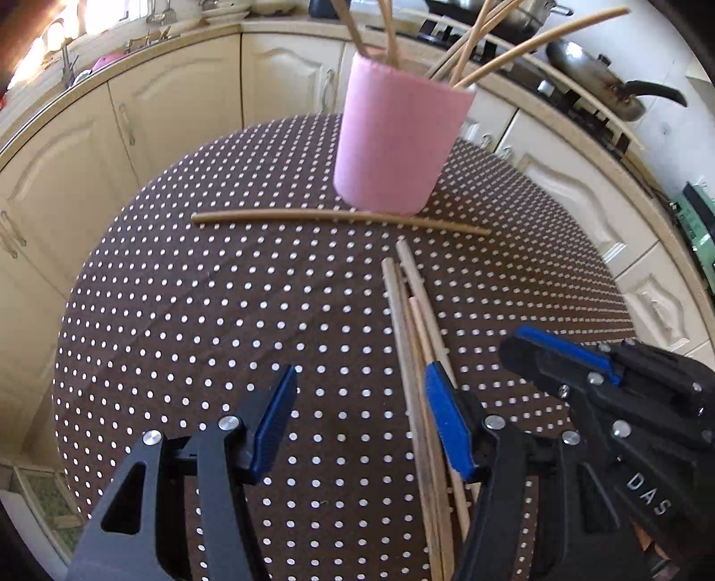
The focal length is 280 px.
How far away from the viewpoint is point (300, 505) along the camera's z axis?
10.5cm

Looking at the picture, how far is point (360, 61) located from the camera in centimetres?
11.3

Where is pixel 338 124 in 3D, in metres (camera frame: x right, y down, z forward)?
(-0.023, -0.196, 0.264)

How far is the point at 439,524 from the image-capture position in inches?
4.11

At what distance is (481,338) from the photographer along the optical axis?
6.53 inches

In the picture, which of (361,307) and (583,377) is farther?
(361,307)

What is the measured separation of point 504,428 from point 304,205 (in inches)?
7.36

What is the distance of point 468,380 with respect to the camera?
0.151 metres

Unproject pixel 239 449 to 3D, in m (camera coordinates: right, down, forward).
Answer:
(-0.035, 0.044, 0.066)

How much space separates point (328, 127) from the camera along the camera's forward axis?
0.842 ft

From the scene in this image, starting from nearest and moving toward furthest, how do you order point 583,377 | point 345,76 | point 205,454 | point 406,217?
point 205,454, point 583,377, point 406,217, point 345,76

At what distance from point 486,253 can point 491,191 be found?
3.88 inches

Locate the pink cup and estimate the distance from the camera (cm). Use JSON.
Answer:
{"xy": [393, 143], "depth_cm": 14.5}

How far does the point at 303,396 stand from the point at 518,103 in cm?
54.4

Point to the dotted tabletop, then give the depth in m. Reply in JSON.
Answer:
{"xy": [223, 313], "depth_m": 0.145}

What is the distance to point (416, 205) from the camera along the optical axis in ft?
0.645

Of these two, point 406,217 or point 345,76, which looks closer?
point 406,217

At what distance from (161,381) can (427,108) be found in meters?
0.210

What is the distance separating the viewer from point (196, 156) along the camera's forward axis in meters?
0.204
